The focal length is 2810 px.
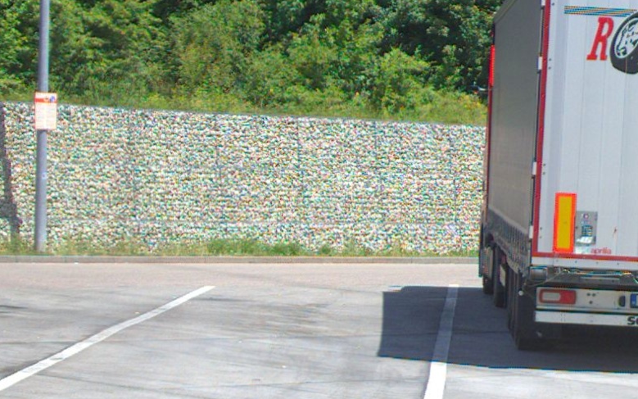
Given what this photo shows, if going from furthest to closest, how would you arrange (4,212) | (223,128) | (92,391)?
1. (223,128)
2. (4,212)
3. (92,391)

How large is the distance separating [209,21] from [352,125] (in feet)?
12.9

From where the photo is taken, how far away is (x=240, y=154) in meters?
52.0

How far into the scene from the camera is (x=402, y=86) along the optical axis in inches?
2292

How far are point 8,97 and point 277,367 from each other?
24902mm

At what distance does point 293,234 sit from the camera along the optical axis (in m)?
52.5

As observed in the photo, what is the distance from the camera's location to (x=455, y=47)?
5969 centimetres

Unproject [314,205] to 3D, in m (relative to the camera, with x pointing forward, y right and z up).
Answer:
(53.04, -0.07, -0.10)

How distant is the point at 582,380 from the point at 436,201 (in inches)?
1158

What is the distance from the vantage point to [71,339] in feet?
91.3

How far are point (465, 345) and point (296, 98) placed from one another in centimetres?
2676

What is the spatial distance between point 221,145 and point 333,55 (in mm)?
5310

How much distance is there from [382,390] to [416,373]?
6.37 feet

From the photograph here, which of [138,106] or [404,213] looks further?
[404,213]

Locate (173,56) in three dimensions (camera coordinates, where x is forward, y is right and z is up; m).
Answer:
(55.31, -2.85, 2.77)

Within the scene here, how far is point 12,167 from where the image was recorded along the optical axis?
1911 inches

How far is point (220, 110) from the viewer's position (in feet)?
171

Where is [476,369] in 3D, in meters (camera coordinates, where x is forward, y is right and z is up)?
(26.23, 1.47, -1.58)

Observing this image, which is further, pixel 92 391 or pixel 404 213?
pixel 404 213

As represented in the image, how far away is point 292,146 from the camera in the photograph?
5292 cm

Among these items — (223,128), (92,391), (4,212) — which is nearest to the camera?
(92,391)

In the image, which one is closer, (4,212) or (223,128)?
(4,212)

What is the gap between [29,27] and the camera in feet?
170
